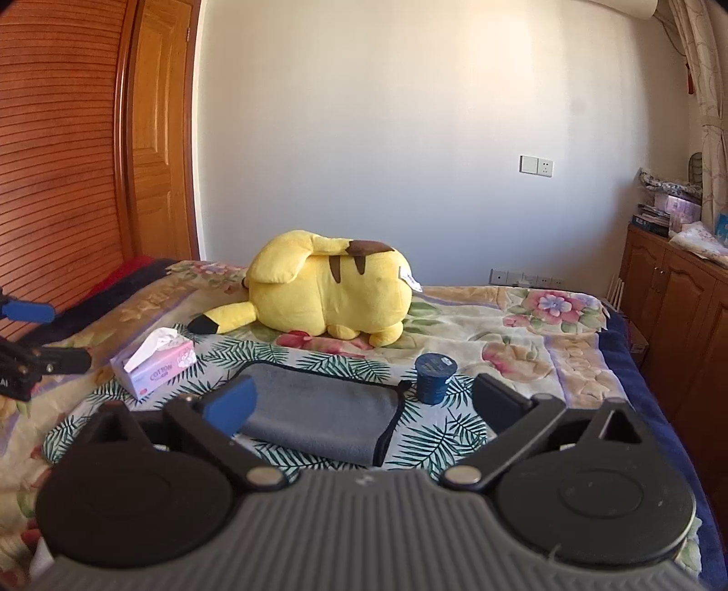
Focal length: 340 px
(1) Guess how far the spot at (187, 113) is from the lens. I need it in m. Roughly is fine. Tell me briefly.
Solution: 1.5 m, roughly.
(2) What's the spatial distance between the spot at (179, 168) and the spot at (344, 167) in m? Roughly is fine. Tell me briefly.
Solution: Around 1.0 m, point to point.
(3) I want to know how far the spot at (212, 37) is from the camera. I need it in m. Roughly is fine. Tell me briefly.
Solution: 1.4 m.
(4) Camera distance of the spot at (265, 254) in m? Roughly is fine. Tell me briefly.
Solution: The depth is 0.7 m.
